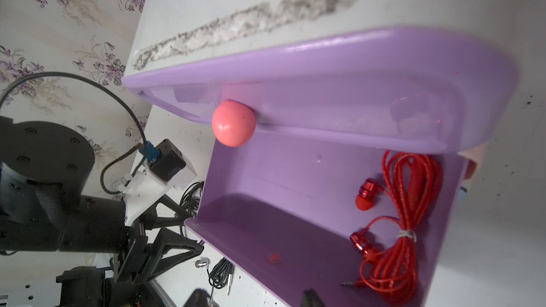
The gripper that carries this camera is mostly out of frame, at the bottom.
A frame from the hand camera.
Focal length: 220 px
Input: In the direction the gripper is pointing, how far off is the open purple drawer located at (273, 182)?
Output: 0.14 m
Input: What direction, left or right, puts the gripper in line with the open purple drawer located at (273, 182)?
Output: right
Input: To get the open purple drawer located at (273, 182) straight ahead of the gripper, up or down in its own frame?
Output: down
